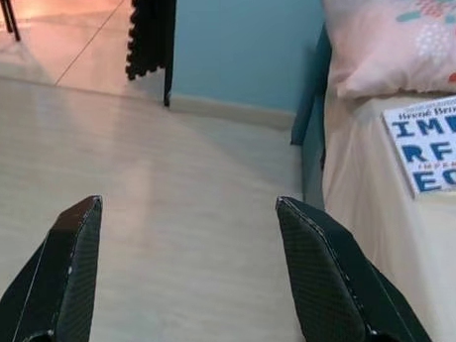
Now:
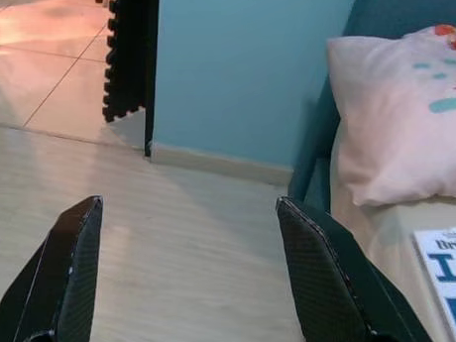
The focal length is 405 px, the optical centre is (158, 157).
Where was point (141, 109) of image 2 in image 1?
[159, 70]
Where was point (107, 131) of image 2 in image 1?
[130, 87]
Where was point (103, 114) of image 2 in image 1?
[126, 72]
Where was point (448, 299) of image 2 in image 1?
[402, 146]
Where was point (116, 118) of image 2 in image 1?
[137, 77]
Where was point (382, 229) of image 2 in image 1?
[360, 116]
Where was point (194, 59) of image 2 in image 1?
[208, 13]
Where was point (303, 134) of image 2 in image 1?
[304, 78]
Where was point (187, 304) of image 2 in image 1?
[204, 217]
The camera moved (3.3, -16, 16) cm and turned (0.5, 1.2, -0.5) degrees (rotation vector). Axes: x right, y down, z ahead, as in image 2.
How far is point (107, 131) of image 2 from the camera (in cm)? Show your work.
In image 1: (130, 87)
Lens distortion: small
Without the rotation = (130, 87) rotated by (-0.5, -1.2, 0.5) degrees = (122, 90)
Parallax in y = 90 - 131 = -41 px
Pixels from centre = 90 - 157 = -67 px
Depth = (focal length * move down - pixels from centre * move ahead) / parallax = (405 * (-16) - (-67) * 16) / (-41) = (-6480 - (-1072)) / (-41) = -5408 / (-41) = 131.9 cm
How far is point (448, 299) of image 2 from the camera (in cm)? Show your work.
In image 1: (402, 146)
Lens distortion: small
Without the rotation = (402, 146) rotated by (-0.5, -1.2, 0.5) degrees = (391, 152)
Parallax in y = 152 - 299 = -147 px
Pixels from centre = 152 - 157 = -5 px
Depth = (focal length * move down - pixels from centre * move ahead) / parallax = (405 * (-16) - (-5) * 16) / (-147) = (-6480 - (-80)) / (-147) = -6400 / (-147) = 43.5 cm
